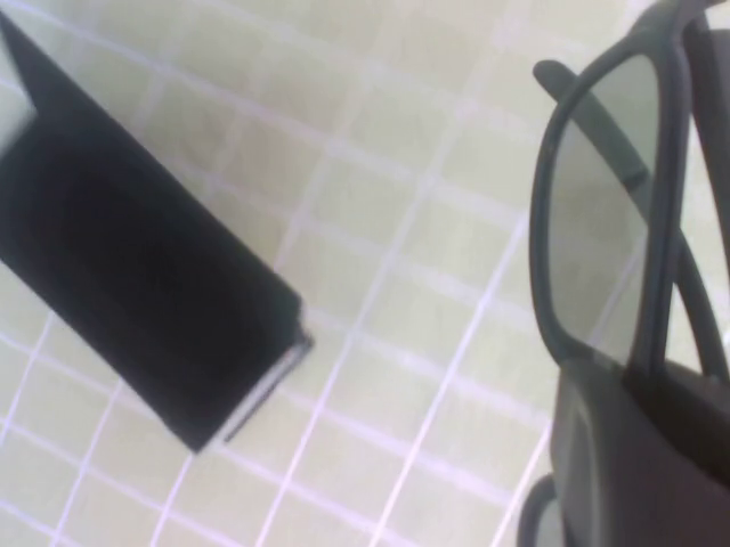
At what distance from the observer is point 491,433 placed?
0.303 meters

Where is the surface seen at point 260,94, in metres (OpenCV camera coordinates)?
(-0.048, -0.092, 0.327)

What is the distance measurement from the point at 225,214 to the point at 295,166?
0.135ft

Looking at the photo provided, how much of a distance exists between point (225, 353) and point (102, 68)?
0.162m

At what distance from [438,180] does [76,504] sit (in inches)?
9.29

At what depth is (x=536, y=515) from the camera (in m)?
0.296

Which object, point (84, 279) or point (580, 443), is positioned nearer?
point (580, 443)

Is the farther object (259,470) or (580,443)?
(259,470)

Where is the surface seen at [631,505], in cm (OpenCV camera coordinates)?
(2.6, 2.1, 6.8)

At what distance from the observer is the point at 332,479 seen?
0.317m

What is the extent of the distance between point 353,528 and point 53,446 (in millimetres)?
156

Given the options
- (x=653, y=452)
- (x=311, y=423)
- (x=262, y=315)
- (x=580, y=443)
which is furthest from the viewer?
(x=311, y=423)

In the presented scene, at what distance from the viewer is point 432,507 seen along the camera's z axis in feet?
1.007

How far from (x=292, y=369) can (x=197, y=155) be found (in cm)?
11.3

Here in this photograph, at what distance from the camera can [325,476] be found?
31.8cm

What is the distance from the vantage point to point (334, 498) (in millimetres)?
316

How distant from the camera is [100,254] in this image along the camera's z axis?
0.307m

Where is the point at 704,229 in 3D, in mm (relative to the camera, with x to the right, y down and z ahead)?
(142, -24, 289)

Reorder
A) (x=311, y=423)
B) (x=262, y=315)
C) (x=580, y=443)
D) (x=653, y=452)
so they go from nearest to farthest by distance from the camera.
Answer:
(x=653, y=452) < (x=580, y=443) < (x=262, y=315) < (x=311, y=423)

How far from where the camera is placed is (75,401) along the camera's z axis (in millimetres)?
345

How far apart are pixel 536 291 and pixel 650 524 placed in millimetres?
245

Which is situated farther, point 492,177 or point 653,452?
point 492,177

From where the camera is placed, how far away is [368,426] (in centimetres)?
31.4
